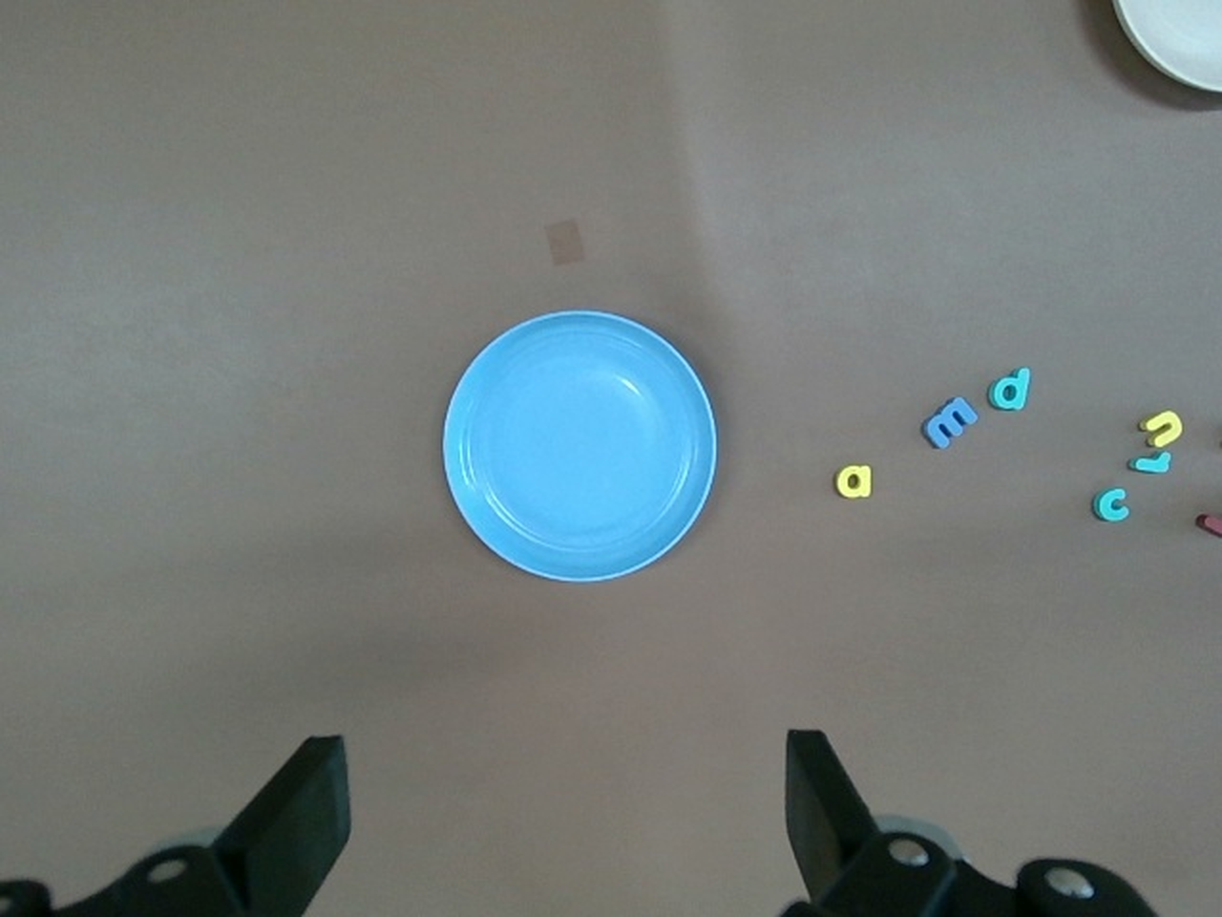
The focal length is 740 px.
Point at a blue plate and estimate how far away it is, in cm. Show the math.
Location: (579, 447)
Edge pixels: (443, 446), (715, 446)
Size in the image = 715 − 443 = 272 px
True size ≈ 19.8 cm
Depth = focal length × true size ÷ size in the image = 740 × 19.8 ÷ 272 = 53.9 cm
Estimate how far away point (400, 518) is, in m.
0.57
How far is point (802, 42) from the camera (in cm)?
52.6
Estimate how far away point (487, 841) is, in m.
0.61
